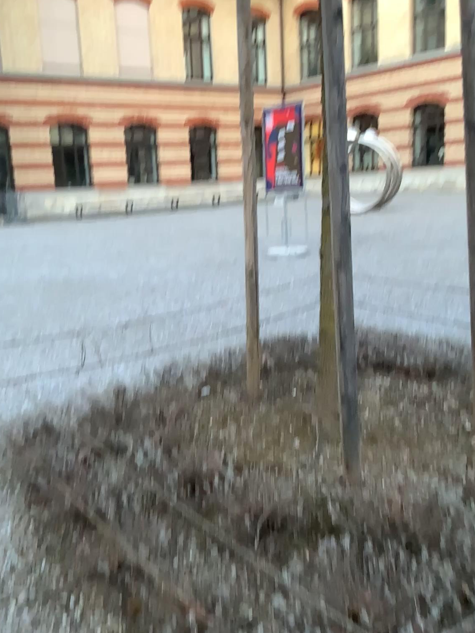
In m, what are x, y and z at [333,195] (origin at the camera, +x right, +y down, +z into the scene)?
(0.43, -0.55, 3.00)

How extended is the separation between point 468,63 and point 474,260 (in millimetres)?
795

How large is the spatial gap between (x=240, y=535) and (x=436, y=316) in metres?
2.76

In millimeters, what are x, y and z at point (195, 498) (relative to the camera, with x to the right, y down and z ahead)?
(-169, 738, 2703)

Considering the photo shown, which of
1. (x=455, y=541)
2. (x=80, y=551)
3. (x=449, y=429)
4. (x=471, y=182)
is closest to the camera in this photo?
(x=455, y=541)

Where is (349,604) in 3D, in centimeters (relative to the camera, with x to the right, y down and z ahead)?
(32, 82, 191)

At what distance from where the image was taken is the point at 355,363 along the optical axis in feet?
12.7

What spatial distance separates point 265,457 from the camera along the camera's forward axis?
2909mm

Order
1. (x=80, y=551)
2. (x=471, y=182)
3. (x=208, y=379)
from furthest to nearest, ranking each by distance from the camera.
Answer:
1. (x=208, y=379)
2. (x=471, y=182)
3. (x=80, y=551)

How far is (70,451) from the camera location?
3013mm

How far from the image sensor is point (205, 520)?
2555mm

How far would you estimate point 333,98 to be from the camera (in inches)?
114

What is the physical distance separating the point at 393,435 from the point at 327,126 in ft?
4.75

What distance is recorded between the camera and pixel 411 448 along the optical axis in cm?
297

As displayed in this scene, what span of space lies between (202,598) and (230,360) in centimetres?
193

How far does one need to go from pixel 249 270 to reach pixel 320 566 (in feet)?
6.23

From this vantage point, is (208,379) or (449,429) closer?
(449,429)

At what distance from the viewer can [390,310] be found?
495 cm

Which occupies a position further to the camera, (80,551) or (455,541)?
(80,551)

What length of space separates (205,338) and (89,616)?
7.64 feet

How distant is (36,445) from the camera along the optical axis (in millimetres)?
3150

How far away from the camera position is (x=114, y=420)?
10.2 ft
